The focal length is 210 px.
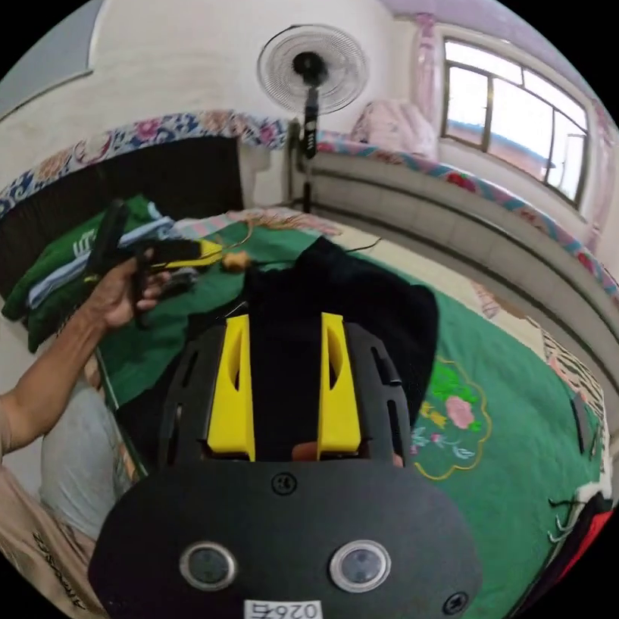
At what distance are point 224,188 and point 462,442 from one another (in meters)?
1.584

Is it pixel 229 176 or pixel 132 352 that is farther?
pixel 229 176

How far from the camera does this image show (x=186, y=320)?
51.1 centimetres

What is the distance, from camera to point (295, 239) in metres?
0.869

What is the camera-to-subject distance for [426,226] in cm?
126.7

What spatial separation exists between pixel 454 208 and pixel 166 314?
158.0 centimetres

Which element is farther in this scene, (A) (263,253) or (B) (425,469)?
(A) (263,253)

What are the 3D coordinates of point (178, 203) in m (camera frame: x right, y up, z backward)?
(-0.737, 0.625, -0.997)

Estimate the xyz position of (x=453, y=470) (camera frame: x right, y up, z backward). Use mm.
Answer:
(261, -273, -257)

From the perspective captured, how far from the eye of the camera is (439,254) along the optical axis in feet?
4.209

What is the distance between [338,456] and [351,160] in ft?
5.585

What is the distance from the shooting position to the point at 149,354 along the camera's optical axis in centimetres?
41.9

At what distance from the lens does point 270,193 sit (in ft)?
5.232

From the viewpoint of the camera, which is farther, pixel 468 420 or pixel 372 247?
pixel 372 247

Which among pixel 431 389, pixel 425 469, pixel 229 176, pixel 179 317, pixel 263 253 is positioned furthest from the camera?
pixel 229 176

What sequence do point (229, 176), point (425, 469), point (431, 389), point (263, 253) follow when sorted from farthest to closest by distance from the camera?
point (229, 176) → point (263, 253) → point (431, 389) → point (425, 469)

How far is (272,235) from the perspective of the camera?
2.938ft

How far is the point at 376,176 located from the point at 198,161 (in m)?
1.143

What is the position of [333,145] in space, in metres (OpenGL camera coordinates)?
(0.201, 1.209, -1.310)

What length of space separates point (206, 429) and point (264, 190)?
5.891 ft

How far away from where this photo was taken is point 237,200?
1.294 m

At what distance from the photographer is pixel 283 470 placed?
0.045 metres

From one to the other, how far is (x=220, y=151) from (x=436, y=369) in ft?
4.897
